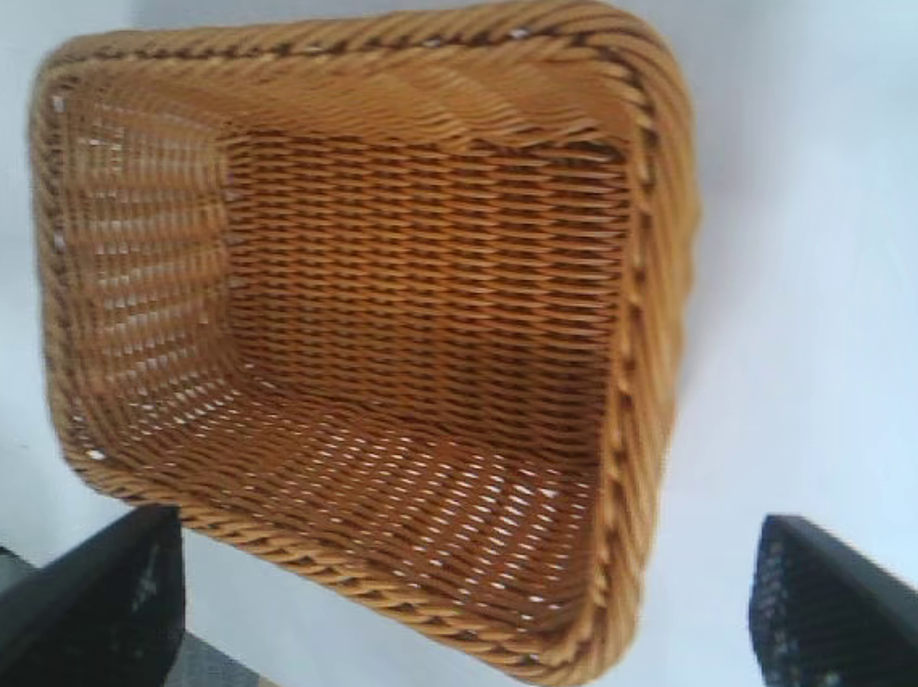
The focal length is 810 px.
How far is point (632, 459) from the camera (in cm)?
20.6
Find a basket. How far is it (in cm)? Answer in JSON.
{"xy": [643, 306], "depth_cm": 19.8}
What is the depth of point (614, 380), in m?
0.206
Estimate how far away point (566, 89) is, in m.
0.226
